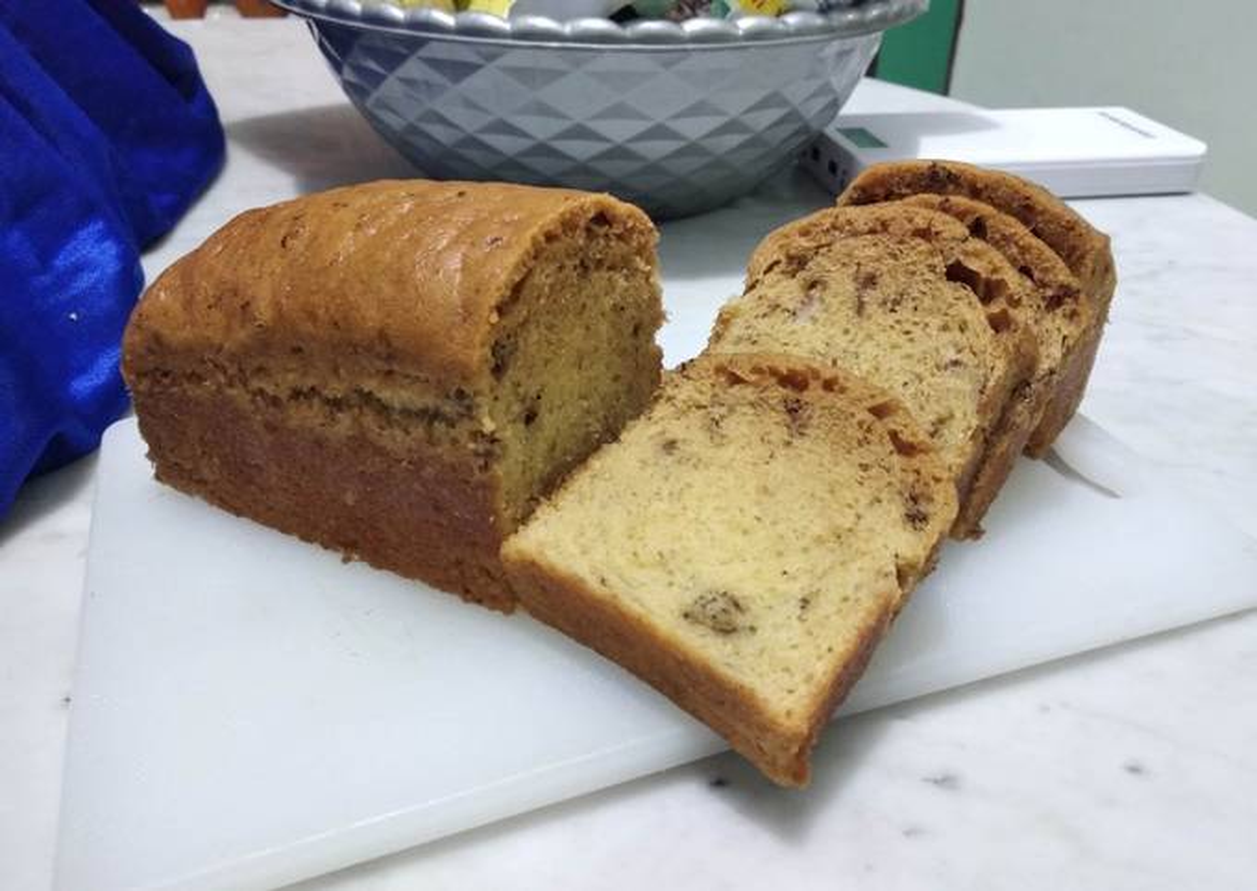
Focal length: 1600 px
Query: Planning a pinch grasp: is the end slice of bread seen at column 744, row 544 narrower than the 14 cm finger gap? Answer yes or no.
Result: Yes
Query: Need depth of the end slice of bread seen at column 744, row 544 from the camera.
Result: 356 mm
